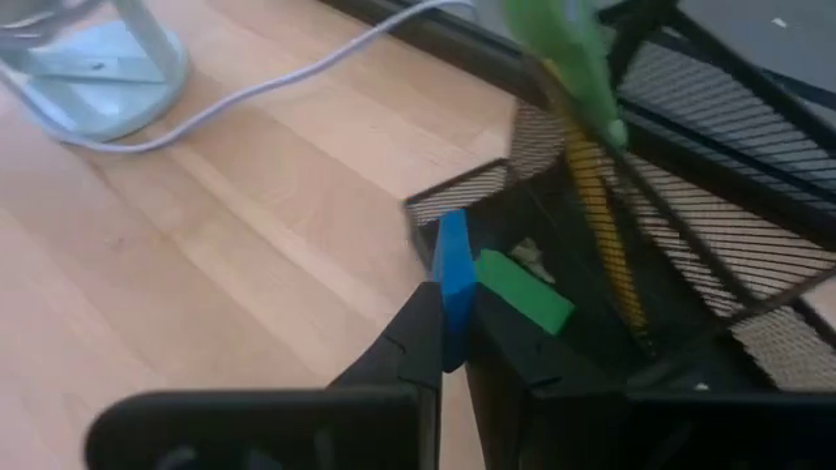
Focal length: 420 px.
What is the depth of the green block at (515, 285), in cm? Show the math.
Actual size ≈ 4.6 cm
Endpoints: (480, 259), (565, 321)
Size in pixels = √((565 − 480)² + (321 − 259)²) = 105 px
Distance = focal length × actual size ÷ size in pixels = 420 × 4.6 ÷ 105 = 18.4 cm
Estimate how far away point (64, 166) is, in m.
0.257
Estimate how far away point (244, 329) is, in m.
0.201
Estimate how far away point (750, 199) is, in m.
0.205
